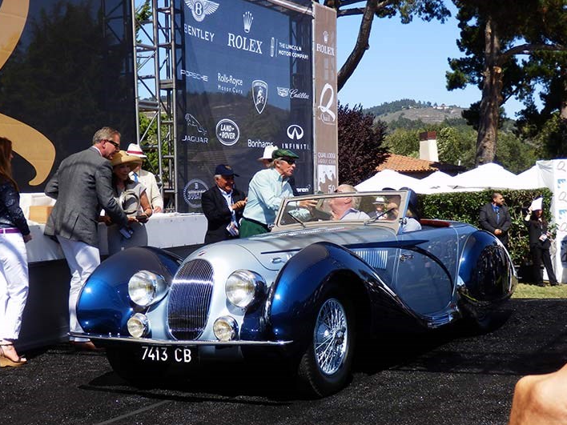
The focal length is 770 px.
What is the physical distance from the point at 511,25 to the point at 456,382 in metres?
16.4

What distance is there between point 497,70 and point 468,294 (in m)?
19.0

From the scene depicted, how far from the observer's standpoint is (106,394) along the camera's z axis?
5187 millimetres

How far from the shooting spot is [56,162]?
1085 centimetres

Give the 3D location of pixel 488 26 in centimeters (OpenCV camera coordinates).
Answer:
(698, -634, 2630)

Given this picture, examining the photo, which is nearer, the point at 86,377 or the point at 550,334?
the point at 86,377

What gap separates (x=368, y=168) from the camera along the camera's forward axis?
90.4 feet

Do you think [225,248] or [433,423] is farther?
[225,248]

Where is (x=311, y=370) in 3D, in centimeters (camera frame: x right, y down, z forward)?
(17, 97, 475)

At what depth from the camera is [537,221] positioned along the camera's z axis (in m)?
14.0

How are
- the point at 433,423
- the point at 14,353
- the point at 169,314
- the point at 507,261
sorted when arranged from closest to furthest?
the point at 433,423 < the point at 169,314 < the point at 14,353 < the point at 507,261

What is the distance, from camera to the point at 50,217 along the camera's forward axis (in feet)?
22.4

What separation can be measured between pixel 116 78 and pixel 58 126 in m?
1.46

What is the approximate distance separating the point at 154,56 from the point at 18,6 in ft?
8.37

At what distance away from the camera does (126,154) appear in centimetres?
734

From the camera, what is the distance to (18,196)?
6.24 m

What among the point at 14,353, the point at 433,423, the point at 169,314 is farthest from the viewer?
the point at 14,353

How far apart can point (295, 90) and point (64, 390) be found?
11.3m

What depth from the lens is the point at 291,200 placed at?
6849 mm

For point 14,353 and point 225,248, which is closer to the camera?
point 225,248

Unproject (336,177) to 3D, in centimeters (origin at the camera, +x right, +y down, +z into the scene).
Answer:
(121, -80, 1756)

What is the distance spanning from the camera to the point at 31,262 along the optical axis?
22.6ft

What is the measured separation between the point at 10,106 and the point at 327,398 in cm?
731
